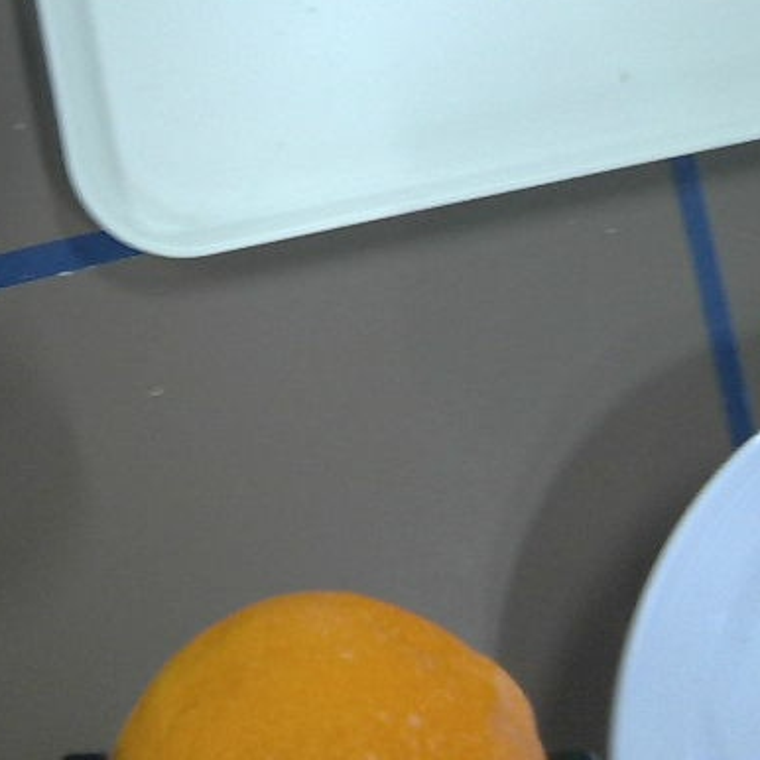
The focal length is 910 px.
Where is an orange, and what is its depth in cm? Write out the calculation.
Location: (308, 676)
Opposite edges: (158, 676), (508, 676)
Size in pixels = 508 - 158 = 350 px
Real size ≈ 5.4 cm
Distance = focal length * real size / size in pixels = 910 * 5.4 / 350 = 14.0 cm
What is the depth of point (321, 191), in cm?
28.7
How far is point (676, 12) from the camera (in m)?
0.32
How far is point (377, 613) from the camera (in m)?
0.14
